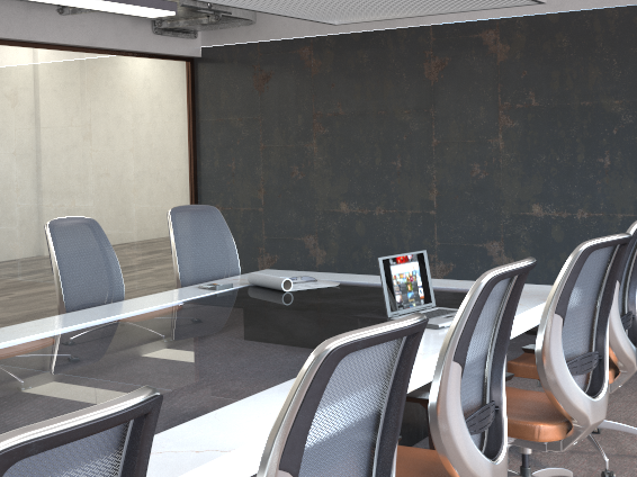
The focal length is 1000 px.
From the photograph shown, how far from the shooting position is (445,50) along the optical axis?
345 inches

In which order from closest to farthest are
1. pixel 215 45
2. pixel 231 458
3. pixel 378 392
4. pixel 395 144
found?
1. pixel 378 392
2. pixel 231 458
3. pixel 395 144
4. pixel 215 45

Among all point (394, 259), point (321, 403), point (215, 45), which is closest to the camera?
point (321, 403)

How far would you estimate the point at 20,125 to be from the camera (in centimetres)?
804

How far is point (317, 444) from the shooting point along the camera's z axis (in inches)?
86.1

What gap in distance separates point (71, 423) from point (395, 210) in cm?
786

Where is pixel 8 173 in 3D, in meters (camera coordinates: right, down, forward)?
(-2.53, -0.52, 7.94)

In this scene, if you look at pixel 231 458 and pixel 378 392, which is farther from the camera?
pixel 231 458

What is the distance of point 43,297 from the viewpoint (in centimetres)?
835

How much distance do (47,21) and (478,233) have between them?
13.4 ft

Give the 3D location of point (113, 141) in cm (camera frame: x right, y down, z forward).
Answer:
(-189, -90, 906)

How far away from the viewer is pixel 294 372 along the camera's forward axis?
3.46 meters

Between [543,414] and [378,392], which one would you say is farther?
[543,414]

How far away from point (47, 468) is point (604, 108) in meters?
7.31

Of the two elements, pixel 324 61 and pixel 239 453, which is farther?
pixel 324 61

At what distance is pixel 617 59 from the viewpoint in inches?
318

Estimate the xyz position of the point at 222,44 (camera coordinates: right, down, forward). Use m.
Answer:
(-0.96, -1.95, 9.88)

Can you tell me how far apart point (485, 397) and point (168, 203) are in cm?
680

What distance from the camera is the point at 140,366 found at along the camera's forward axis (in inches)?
141

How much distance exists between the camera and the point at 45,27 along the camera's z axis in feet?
26.5

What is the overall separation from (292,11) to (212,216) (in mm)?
1357

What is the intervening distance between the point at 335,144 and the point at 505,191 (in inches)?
65.6

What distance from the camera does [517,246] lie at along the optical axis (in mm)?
8631
